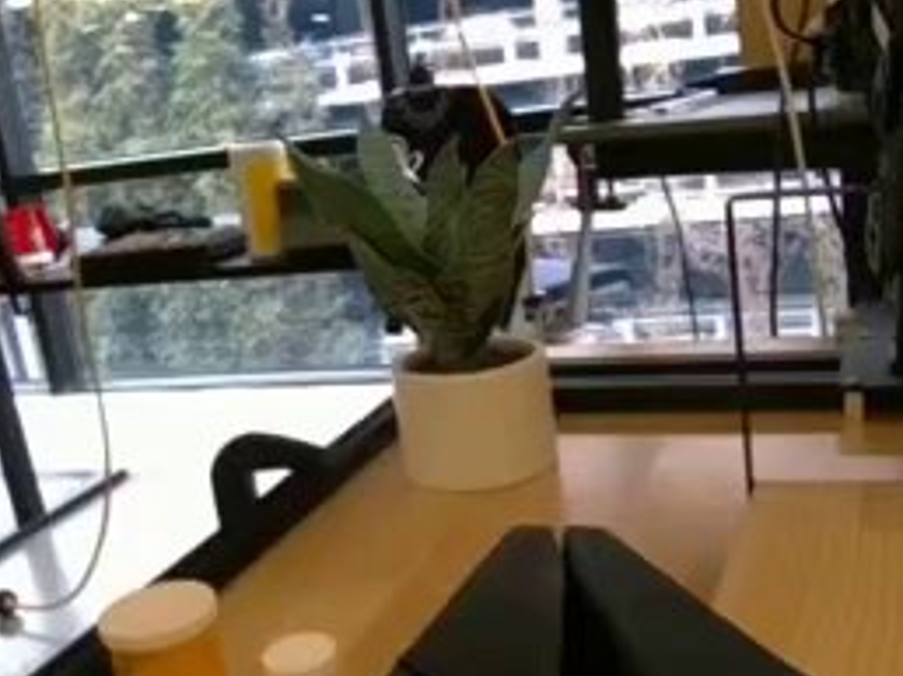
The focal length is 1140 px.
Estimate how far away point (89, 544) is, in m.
2.61
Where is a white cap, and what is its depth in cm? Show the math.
Position in the image: (162, 611)
Edge pixels: (99, 636), (216, 597)
Size in the image = sqrt((216 - 99)^2 + (636 - 597)^2) = 123 px
Actual size: about 4.7 cm
Depth = focal length * actual size / size in the image = 1140 * 4.7 / 123 = 43.6 cm
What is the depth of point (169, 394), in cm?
363.3
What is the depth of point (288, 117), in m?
3.17
